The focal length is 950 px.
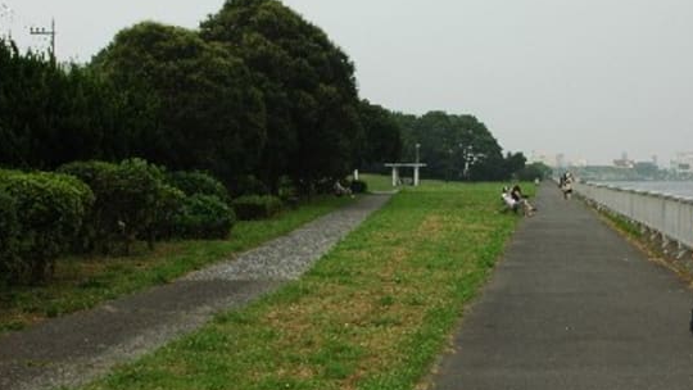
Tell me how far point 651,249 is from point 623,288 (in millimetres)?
6243

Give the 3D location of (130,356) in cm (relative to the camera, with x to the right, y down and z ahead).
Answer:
(-193, 143, 849)

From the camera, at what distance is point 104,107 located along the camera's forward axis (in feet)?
68.0

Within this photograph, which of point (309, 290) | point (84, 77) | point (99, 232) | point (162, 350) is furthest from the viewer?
point (84, 77)

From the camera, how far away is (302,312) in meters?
11.1

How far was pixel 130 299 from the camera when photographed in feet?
39.9

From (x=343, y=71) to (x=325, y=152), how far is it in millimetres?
3942

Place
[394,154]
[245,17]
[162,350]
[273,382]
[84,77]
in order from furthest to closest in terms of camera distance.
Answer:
1. [394,154]
2. [245,17]
3. [84,77]
4. [162,350]
5. [273,382]

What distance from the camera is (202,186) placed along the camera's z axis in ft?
77.8

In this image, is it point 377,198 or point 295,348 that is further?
point 377,198

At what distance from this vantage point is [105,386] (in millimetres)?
7134

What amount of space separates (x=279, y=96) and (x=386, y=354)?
88.2 feet

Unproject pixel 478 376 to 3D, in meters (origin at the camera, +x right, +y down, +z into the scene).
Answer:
(1.06, 1.46, 7.59)

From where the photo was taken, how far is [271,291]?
12.9 m

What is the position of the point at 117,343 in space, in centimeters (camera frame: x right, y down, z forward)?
(-220, 142, 916)

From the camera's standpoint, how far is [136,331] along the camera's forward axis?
9816 millimetres

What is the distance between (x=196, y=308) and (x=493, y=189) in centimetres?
6162

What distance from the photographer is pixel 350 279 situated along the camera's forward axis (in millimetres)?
14351

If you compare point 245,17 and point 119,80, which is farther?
point 245,17

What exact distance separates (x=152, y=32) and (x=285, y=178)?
20009 millimetres

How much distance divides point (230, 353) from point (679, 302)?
606 cm

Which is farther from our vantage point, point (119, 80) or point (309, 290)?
point (119, 80)

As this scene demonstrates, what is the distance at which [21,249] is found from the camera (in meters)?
11.3
